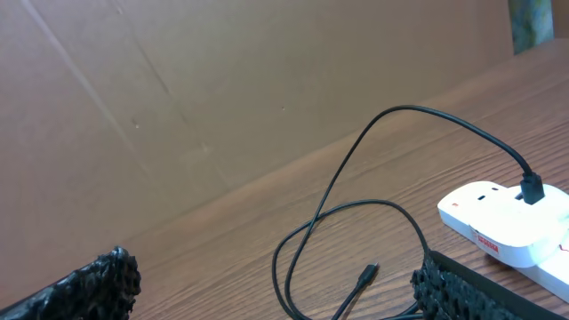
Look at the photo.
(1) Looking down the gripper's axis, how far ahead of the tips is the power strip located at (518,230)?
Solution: In the gripper's forward direction, the gap from the tips to the power strip located at (518,230) measures 10.6 centimeters.
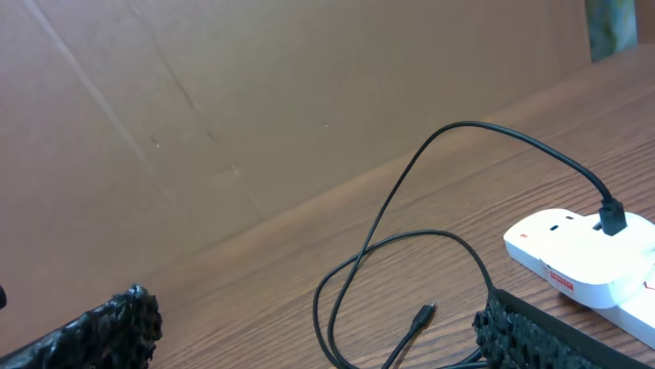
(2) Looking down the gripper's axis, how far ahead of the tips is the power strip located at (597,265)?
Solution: In the gripper's forward direction, the gap from the tips to the power strip located at (597,265) measures 10.6 centimeters.
